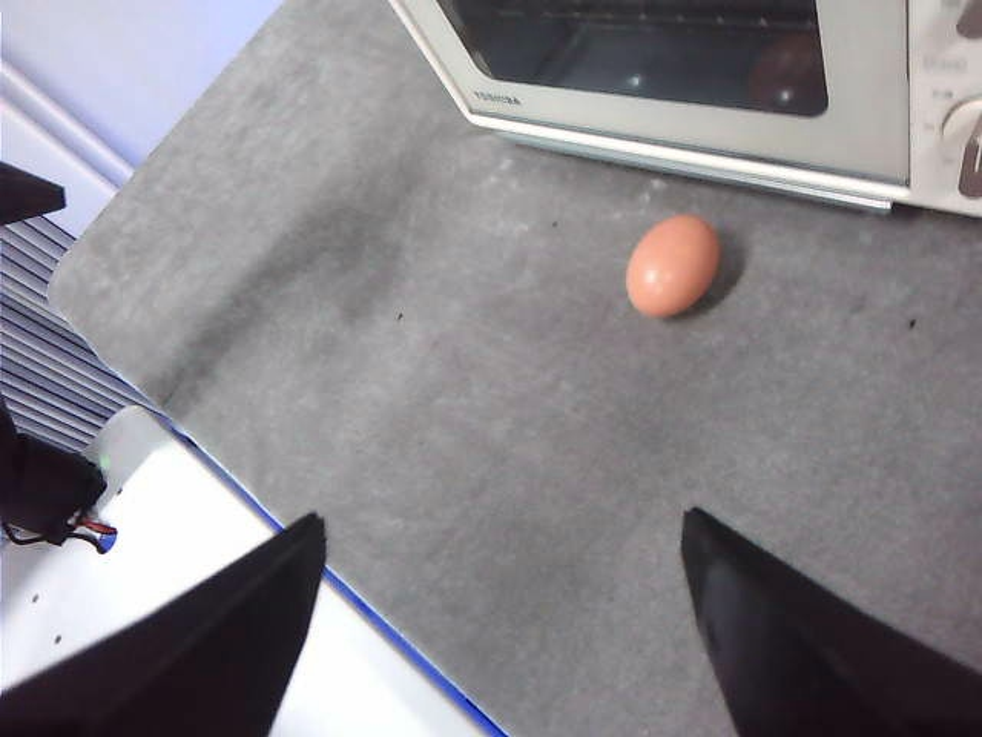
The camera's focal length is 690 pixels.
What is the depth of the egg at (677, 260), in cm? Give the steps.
Physical span ≈ 5.8 cm
Edges: (633, 305), (712, 225)
Span in the image = √((712 − 633)² + (305 − 225)²) = 112 px
Distance from the camera = focal length × physical span ÷ span in the image = 690 × 5.8 ÷ 112 = 35.7 cm
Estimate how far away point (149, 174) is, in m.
0.740
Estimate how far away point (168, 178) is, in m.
0.717
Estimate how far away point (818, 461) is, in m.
0.304
